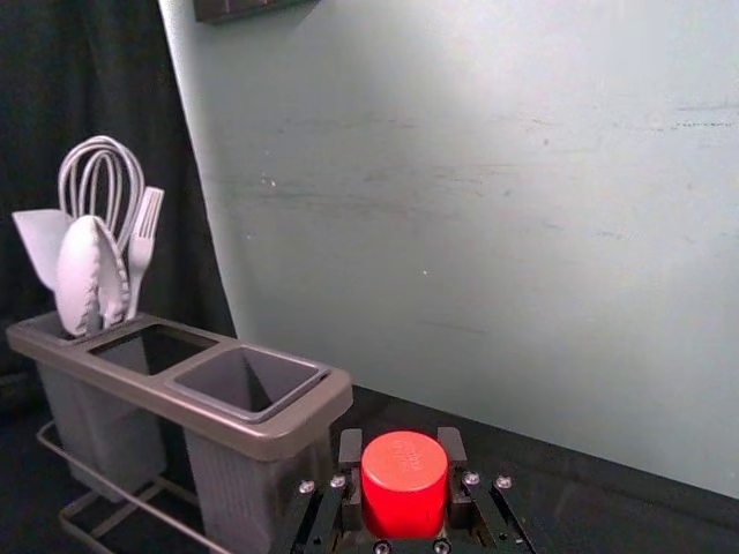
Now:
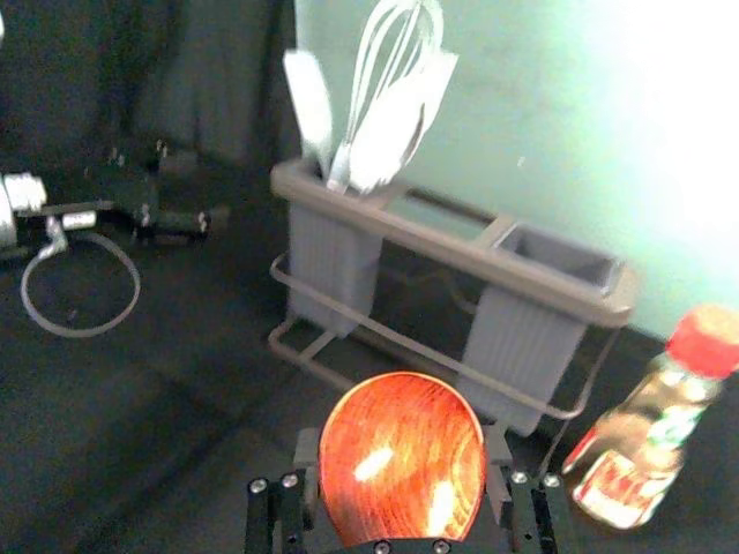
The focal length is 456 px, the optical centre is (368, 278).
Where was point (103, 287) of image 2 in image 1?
out of view
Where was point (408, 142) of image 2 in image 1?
[94, 275]
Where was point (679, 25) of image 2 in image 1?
[521, 127]
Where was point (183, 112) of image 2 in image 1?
hidden
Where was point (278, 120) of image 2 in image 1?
[198, 271]
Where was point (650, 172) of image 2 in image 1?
[546, 260]
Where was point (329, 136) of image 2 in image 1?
[80, 285]
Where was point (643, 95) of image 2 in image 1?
[513, 190]
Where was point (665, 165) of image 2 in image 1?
[557, 251]
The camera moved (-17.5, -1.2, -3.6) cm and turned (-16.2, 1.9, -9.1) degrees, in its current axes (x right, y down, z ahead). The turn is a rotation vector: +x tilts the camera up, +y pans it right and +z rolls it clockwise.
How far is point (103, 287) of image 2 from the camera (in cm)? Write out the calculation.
Same point in image 1: out of view, so can't triangulate
Depth by eye ≈ 43.7 cm
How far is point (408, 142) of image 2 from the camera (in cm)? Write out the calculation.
Same point in image 1: (94, 275)
Lens distortion: small
Without the rotation = (94, 275) rotated by (16.2, -1.9, 9.1) degrees = (71, 92)
Disparity in x = 71 − 408 = -337 px
Pixels from centre = 71 − 368 = -297 px
Depth = (focal length × move right − pixels from centre × move ahead) / disparity = (456 × (-17.5) − (-297) × (-3.6)) / (-337) = (-7980 − 1069.2) / (-337) = -9049.2 / (-337) = 26.9 cm
